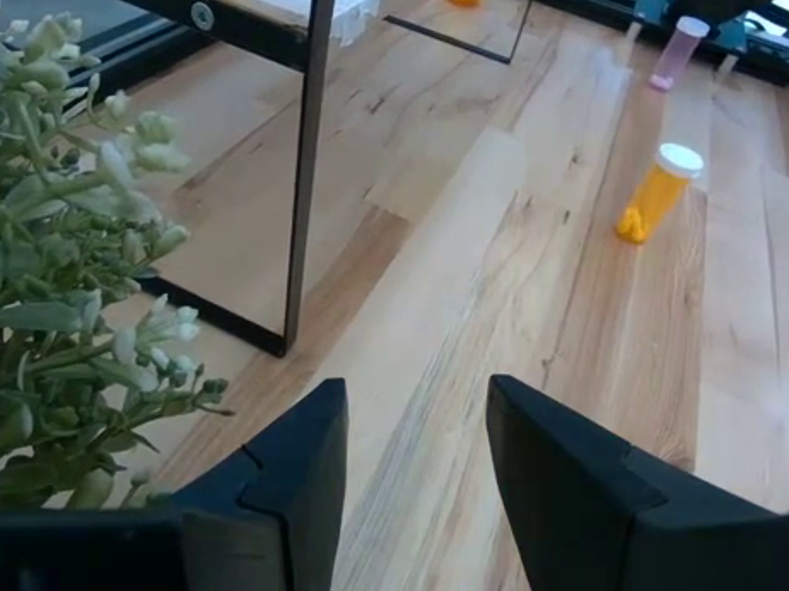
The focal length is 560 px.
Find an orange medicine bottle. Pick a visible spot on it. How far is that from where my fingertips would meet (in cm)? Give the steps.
Where the fingertips would meet: pixel (417, 402), depth ≈ 11.0 cm
Orange medicine bottle: pixel (677, 166), depth ≈ 31.9 cm
Forward = object depth - fingertip depth = 31.9 - 11.0 = 20.9 cm
Right of the fingertips ≈ 17.1 cm
Down from the fingertips ≈ -10.0 cm
Straight-line distance = sqrt(forward^2 + right^2 + down^2) = sqrt(20.9^2 + 17.1^2 + (-10.0)^2) = 28.8 cm
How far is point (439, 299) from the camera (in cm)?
30.0
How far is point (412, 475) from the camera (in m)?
0.23
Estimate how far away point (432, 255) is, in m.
0.32
